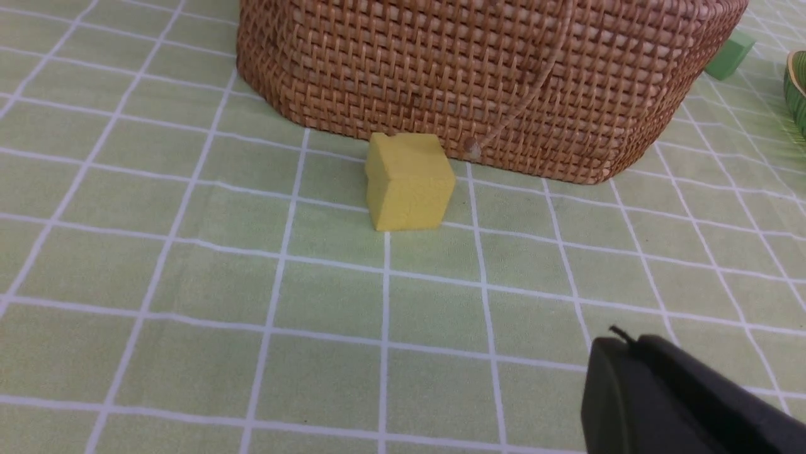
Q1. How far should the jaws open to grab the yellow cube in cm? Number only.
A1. 4.3

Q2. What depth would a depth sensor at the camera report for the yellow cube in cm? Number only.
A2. 26.7

